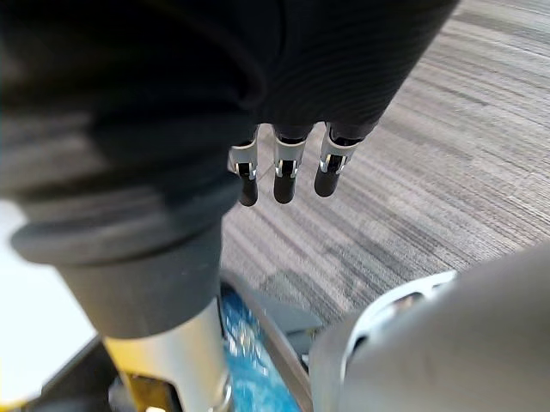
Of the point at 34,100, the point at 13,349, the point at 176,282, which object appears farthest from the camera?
the point at 13,349

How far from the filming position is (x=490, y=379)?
0.252 ft

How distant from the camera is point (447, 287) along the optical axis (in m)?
0.08

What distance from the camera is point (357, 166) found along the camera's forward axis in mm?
620

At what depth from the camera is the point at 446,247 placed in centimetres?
49.9

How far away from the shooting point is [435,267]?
19.61 inches

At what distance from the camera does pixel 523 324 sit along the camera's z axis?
75 millimetres

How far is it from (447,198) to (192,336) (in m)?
0.60

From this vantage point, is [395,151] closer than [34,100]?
No

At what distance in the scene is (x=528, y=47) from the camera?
53.9cm

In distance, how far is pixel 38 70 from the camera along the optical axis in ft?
0.12

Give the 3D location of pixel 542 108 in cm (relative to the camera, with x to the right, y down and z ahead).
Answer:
(54.5, -21.3, 49.7)

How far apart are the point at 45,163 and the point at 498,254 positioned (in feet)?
2.04

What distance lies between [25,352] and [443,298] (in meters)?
0.58

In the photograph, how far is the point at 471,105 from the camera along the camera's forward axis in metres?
0.56

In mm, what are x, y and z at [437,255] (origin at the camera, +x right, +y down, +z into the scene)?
(332, 75, 502)

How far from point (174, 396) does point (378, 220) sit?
567 mm

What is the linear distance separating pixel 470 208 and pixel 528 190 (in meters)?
0.10

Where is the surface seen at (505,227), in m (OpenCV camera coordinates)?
(0.436, 0.021, 0.469)

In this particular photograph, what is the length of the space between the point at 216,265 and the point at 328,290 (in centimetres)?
54.1

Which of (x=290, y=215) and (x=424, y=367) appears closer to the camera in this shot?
(x=424, y=367)

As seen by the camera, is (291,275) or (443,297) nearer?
(443,297)

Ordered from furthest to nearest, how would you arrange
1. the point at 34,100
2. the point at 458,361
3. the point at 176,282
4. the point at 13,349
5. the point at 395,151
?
the point at 395,151 → the point at 13,349 → the point at 458,361 → the point at 176,282 → the point at 34,100
